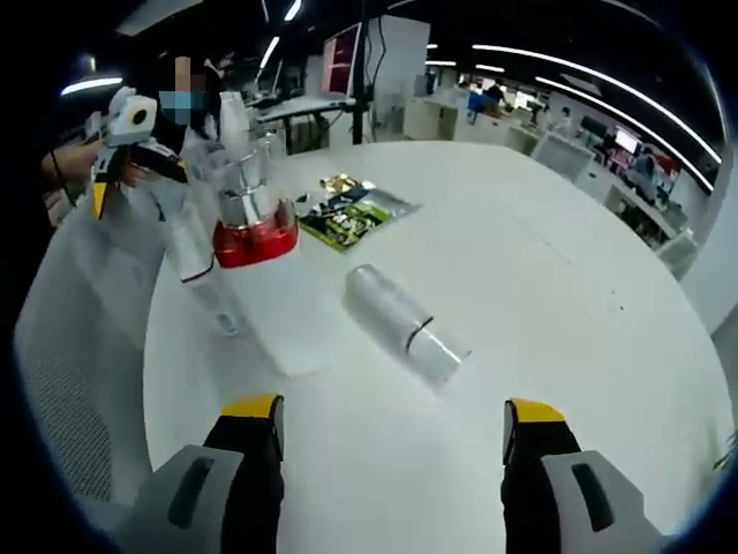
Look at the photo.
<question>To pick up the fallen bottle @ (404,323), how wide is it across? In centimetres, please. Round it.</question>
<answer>I'd say 5 cm.</answer>
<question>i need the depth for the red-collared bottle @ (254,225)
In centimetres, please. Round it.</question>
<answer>I'd estimate 8 cm.</answer>
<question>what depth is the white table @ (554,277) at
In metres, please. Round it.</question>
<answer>Estimated at 0.27 m.</answer>
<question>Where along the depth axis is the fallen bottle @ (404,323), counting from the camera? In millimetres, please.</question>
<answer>That's 185 mm.</answer>
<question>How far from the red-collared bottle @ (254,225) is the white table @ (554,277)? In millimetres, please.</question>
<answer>That's roughly 342 mm.</answer>
